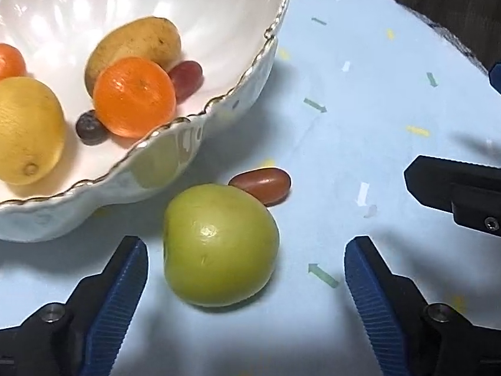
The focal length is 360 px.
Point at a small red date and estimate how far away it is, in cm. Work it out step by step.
Location: (262, 185)
Edges: (246, 171), (288, 196)
Size in the image = sqrt((288 - 246)^2 + (196 - 171)^2) = 49 px
Physical size ≈ 2.3 cm
Distance = focal length * physical size / size in the image = 360 * 2.3 / 49 = 16.9 cm
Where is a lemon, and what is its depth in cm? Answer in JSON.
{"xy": [19, 129], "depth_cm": 15.0}
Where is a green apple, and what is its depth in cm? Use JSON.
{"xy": [219, 244], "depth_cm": 11.8}
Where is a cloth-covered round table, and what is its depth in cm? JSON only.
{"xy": [368, 113], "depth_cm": 21.7}
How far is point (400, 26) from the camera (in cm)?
28.3
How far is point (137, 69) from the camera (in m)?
0.183
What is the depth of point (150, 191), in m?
0.145
